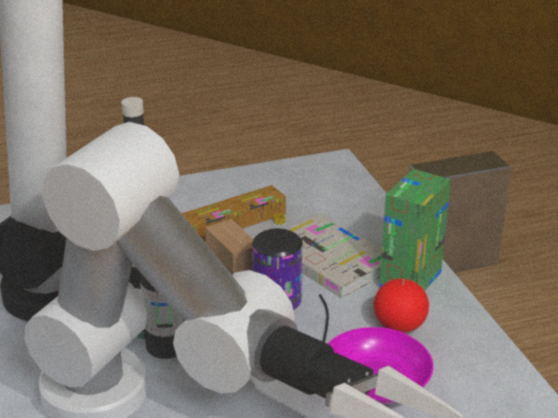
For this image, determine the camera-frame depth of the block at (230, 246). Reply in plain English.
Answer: The picture puts the block at (230, 246) at a depth of 1.58m.
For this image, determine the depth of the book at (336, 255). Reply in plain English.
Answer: The picture puts the book at (336, 255) at a depth of 1.63m.
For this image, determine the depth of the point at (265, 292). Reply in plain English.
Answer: The picture puts the point at (265, 292) at a depth of 1.28m.
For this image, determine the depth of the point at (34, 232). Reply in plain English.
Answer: The picture puts the point at (34, 232) at a depth of 1.45m.
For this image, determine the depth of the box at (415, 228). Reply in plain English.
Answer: The picture puts the box at (415, 228) at a depth of 1.50m.
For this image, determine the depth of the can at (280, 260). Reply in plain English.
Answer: The picture puts the can at (280, 260) at a depth of 1.48m.
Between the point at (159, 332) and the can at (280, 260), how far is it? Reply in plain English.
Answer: The can at (280, 260) and the point at (159, 332) sit about 0.20m from each other.
